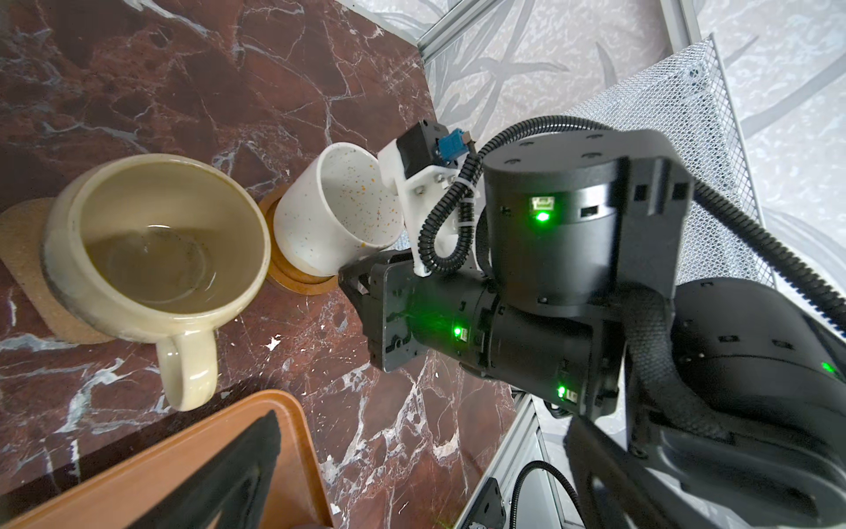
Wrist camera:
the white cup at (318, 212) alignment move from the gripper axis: Left by 73 millimetres / up by 21 millimetres
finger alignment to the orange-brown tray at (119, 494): Left by 187 millimetres / down by 115 millimetres
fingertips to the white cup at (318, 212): 169 millimetres
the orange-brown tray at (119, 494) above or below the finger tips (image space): Below
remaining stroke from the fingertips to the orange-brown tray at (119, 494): 46 millimetres
